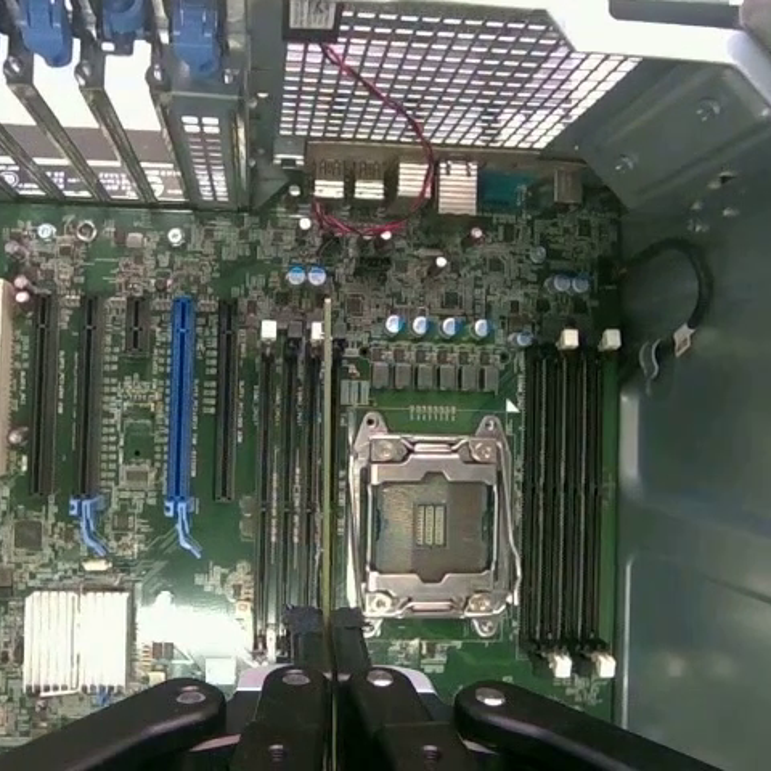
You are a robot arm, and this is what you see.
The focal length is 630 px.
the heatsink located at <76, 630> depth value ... 27.6 cm
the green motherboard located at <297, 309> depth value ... 29.2 cm
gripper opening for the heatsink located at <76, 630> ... 4.5 cm
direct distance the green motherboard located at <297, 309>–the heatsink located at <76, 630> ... 17.3 cm
